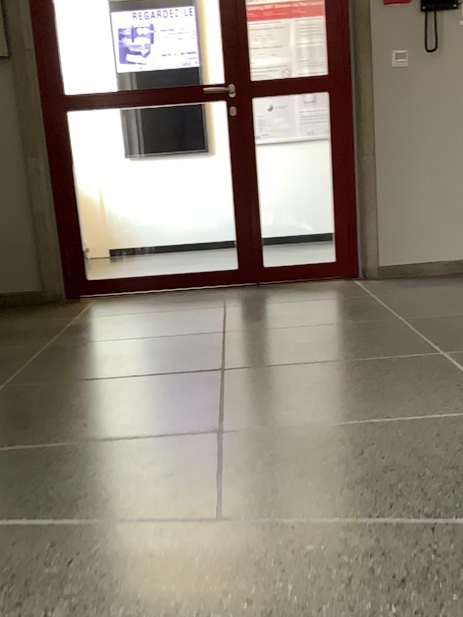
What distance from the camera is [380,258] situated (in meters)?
4.70

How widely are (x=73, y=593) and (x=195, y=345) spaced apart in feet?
6.32

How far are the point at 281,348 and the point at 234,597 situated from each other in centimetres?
179

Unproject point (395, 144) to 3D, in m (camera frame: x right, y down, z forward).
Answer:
(0.90, -0.89, 4.63)

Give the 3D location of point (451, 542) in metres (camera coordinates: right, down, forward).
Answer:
(0.37, 0.39, 1.38)

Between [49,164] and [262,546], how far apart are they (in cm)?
359

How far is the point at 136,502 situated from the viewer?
166 cm

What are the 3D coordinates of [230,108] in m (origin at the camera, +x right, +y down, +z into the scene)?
(0.00, -1.08, 4.61)

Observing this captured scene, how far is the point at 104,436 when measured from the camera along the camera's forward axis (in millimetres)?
2119

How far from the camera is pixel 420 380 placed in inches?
96.2

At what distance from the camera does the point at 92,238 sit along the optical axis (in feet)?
16.1

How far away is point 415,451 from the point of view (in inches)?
72.6

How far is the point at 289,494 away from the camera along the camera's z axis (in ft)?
5.38

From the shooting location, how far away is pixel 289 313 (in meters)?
3.80

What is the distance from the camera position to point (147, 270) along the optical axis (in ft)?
16.1

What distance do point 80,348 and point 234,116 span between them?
6.15ft
